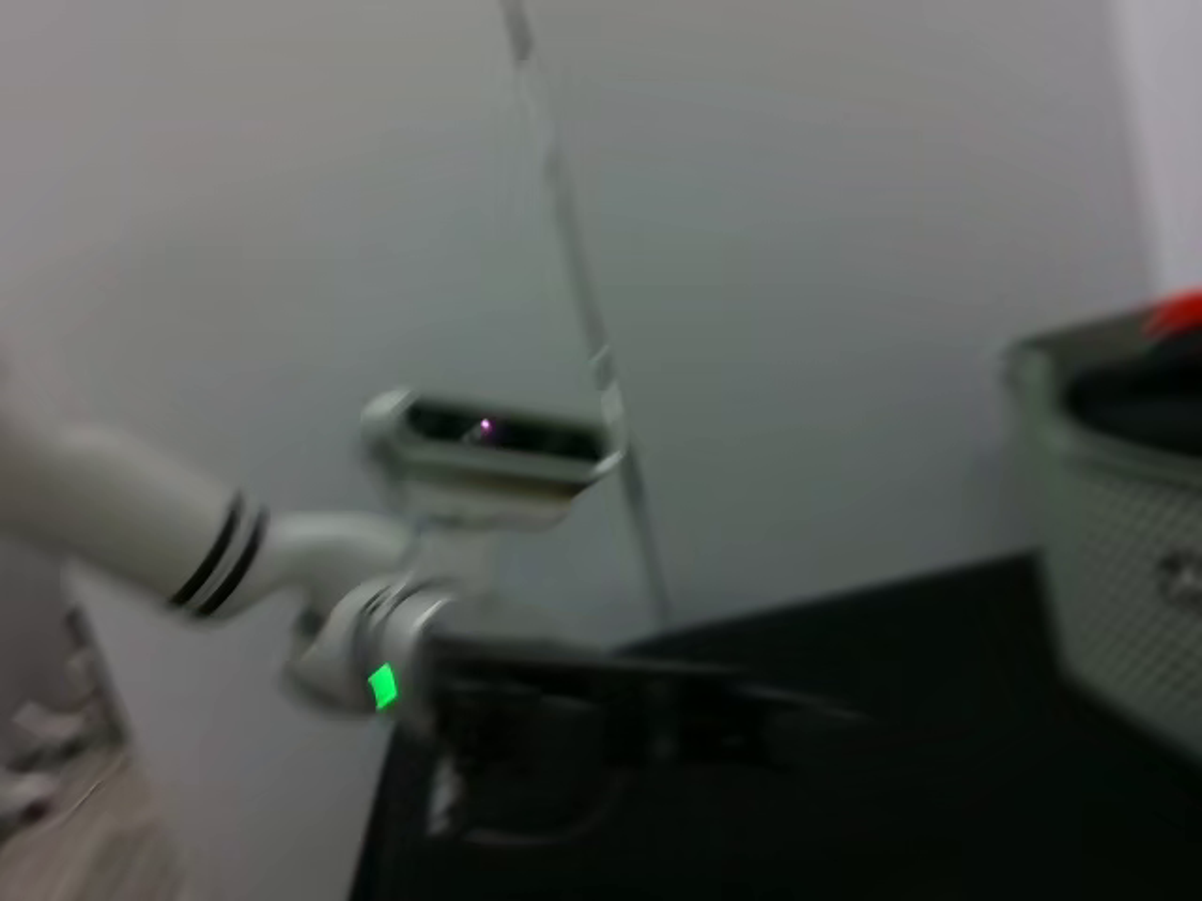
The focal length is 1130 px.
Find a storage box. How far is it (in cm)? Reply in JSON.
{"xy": [1129, 507], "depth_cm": 50.8}
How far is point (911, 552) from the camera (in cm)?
80.0
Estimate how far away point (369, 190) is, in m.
0.705
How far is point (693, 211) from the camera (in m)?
0.732
